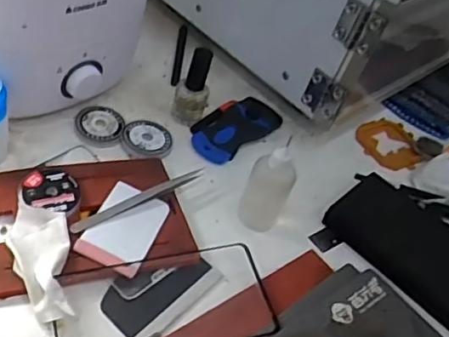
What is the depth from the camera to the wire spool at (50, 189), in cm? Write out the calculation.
Edges: (20, 192), (80, 192)
Real size across the line of sight ≈ 4.9 cm
Size in the image = 80 - 20 = 60 px
Focal length ≈ 580 px
Distance from the camera = focal length * real size / size in the image = 580 * 4.9 / 60 = 47.4 cm
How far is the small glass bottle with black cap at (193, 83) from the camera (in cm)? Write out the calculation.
Edges: (201, 46), (185, 125)
Real size across the line of sight ≈ 7.6 cm
Size in the image = sqrt((201 - 185)^2 + (125 - 46)^2) = 81 px
Distance from the camera = focal length * real size / size in the image = 580 * 7.6 / 81 = 54.4 cm
